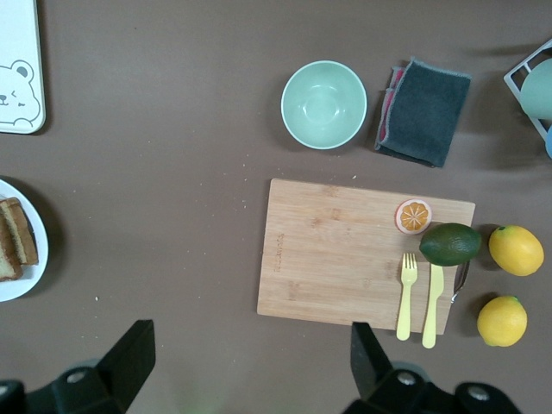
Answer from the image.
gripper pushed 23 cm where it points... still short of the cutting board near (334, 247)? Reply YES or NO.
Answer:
YES.
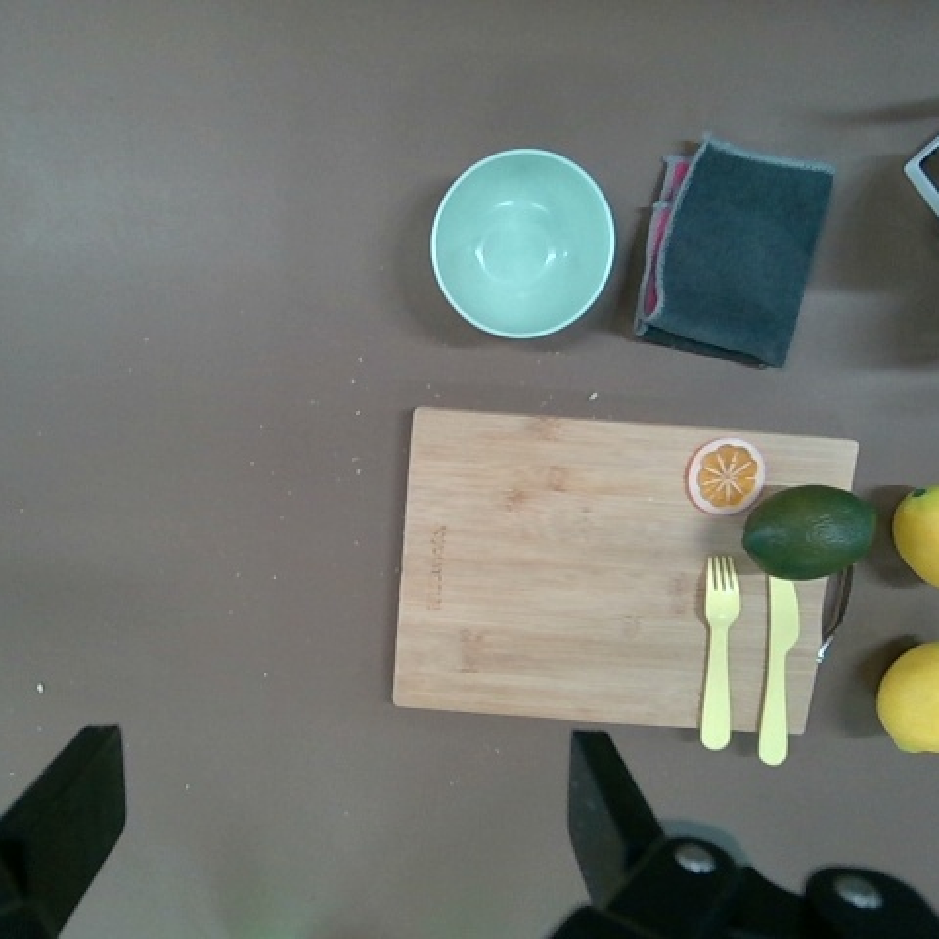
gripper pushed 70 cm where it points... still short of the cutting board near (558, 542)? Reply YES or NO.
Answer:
NO.
